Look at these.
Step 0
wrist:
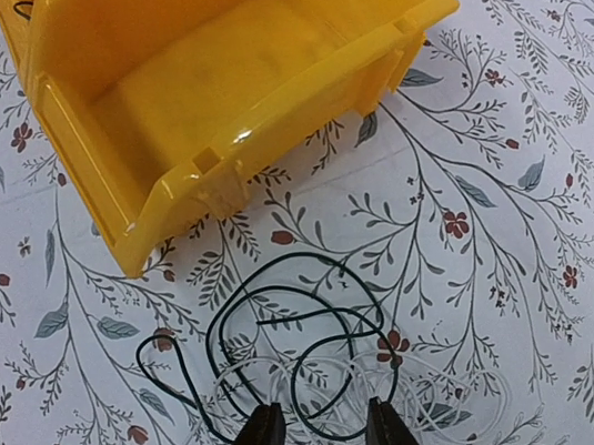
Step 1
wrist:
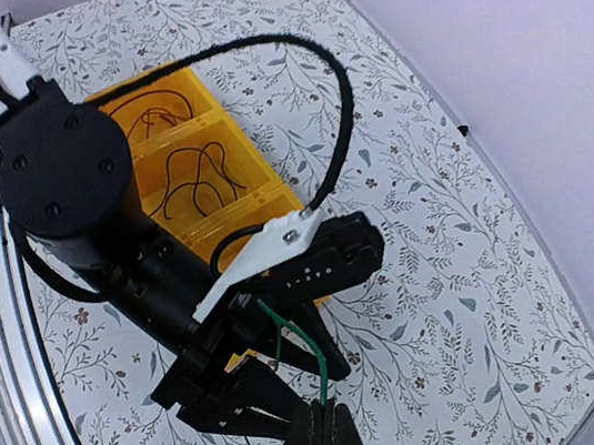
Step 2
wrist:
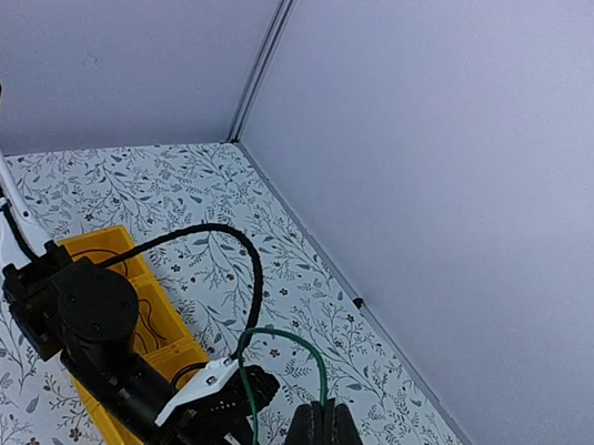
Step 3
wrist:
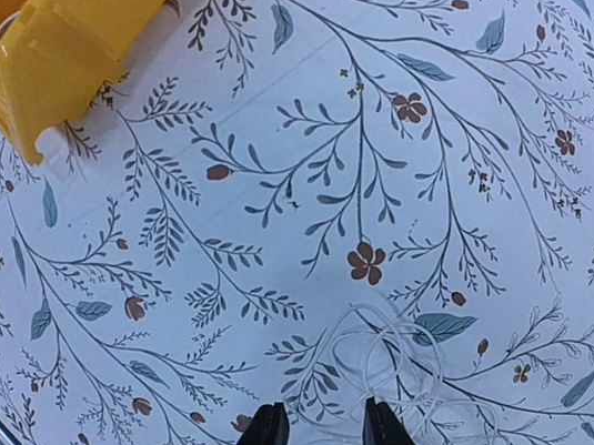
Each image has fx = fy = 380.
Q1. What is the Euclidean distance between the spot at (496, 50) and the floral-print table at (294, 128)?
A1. Approx. 114 mm

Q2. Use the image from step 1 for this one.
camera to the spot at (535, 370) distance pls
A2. Approx. 442 mm

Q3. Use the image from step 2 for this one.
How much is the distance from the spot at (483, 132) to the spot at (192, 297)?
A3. Approx. 569 mm

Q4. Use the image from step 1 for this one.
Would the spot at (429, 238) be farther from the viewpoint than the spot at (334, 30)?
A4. No

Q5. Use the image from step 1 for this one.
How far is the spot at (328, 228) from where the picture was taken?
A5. Approx. 159 mm

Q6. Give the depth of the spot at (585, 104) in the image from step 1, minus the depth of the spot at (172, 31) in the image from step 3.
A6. 246 mm

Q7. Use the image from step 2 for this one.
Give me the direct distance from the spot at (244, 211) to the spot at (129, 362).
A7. Approx. 622 mm

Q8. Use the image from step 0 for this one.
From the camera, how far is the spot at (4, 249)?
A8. Approx. 178 mm

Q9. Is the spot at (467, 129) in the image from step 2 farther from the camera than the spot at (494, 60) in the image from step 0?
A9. Yes

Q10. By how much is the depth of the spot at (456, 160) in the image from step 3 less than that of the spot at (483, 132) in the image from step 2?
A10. 389 mm

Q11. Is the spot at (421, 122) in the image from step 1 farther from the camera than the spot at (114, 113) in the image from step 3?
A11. Yes

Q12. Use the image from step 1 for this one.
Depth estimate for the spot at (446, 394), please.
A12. Approx. 409 mm

